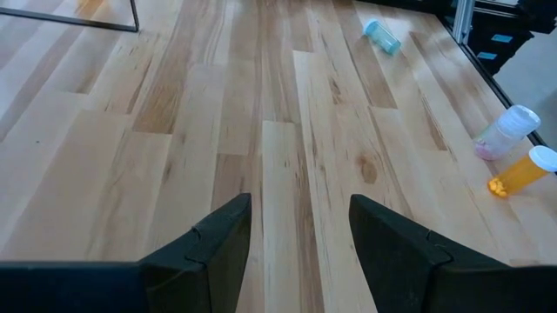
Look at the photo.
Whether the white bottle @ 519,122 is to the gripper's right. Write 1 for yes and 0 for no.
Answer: 1
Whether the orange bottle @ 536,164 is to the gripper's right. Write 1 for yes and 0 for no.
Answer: 1
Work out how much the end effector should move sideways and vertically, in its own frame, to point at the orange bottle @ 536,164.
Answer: Right: 22.9 cm, down: 3.9 cm.
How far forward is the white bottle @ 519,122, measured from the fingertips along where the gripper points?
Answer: 19.2 cm.
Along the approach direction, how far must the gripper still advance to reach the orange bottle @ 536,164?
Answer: 14.8 cm.
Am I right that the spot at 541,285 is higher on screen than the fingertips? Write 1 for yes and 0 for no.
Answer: 0.
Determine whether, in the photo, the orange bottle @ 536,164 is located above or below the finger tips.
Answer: Above.
